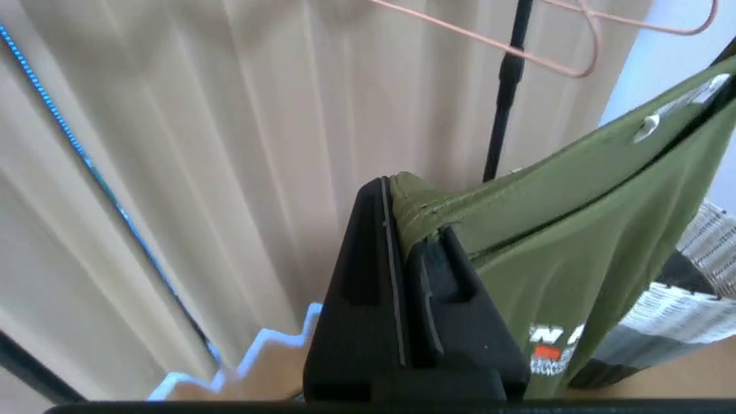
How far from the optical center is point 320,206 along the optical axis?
83.8cm

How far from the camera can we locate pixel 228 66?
603 millimetres

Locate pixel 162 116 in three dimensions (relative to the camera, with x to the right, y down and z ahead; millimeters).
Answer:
(-319, -137, 597)

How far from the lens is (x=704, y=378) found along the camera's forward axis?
0.959 metres

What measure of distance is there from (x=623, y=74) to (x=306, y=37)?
1034mm

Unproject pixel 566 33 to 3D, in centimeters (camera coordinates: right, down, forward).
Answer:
(50.8, -42.3, 93.7)

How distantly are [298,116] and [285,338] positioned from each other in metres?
0.679

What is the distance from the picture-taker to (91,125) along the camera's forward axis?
1.655 feet

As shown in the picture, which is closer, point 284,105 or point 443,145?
point 284,105

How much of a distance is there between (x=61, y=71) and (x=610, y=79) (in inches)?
52.40

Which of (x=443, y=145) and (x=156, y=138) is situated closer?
(x=156, y=138)

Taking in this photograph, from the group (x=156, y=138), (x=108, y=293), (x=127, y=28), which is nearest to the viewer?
(x=127, y=28)

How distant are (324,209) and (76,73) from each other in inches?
19.42

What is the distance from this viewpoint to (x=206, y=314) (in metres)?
0.848

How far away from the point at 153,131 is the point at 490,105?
0.743 meters

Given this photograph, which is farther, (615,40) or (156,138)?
(615,40)

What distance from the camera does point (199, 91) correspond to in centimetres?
55.9

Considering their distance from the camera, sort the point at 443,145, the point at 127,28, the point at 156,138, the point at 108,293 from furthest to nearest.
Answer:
the point at 443,145, the point at 108,293, the point at 156,138, the point at 127,28

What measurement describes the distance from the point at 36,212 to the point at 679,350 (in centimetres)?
119.7

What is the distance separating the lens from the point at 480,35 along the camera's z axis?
2.526 ft

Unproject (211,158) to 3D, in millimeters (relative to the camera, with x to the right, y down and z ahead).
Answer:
(-260, -77, 644)

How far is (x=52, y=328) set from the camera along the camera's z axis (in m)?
0.683

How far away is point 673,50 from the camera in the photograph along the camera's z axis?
1.006m
